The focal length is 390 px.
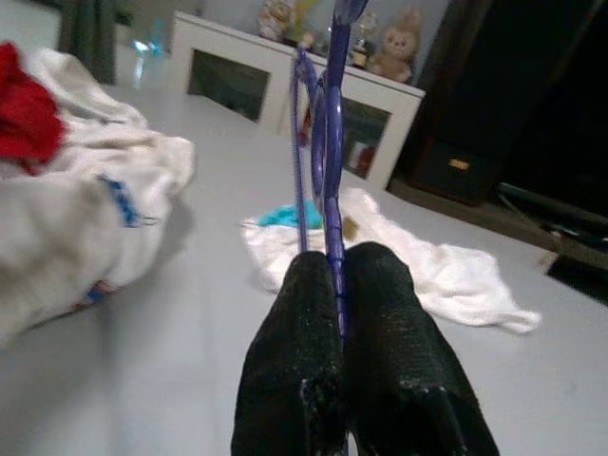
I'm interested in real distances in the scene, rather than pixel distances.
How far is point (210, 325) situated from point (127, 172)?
0.488ft

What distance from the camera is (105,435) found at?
0.671 ft

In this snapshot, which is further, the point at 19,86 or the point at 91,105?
the point at 91,105

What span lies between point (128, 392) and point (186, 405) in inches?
1.37

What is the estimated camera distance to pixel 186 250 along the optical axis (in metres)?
0.381

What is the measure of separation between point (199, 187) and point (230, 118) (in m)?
0.427

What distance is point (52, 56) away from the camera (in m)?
0.503

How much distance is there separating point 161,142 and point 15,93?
141 millimetres

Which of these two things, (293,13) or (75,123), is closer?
(75,123)

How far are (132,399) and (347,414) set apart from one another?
0.209 m

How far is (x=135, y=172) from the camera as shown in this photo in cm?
33.6

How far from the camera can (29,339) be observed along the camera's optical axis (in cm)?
23.9

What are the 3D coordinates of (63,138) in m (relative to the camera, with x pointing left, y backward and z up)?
(0.213, -0.341, 0.077)

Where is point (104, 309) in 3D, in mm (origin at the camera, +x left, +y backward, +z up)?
(144, -280, -61)

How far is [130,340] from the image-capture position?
0.864 ft

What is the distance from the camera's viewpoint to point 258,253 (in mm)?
410

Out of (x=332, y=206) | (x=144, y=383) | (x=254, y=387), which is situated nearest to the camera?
(x=254, y=387)

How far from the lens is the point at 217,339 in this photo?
289 millimetres

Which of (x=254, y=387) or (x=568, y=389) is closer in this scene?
(x=254, y=387)

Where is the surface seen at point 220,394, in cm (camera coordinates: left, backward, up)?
(5.3, -24.9, -11.0)

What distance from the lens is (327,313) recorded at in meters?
0.069

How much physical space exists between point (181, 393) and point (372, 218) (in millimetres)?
296

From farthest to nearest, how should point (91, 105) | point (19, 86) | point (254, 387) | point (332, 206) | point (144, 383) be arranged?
point (91, 105) > point (19, 86) > point (144, 383) > point (332, 206) > point (254, 387)
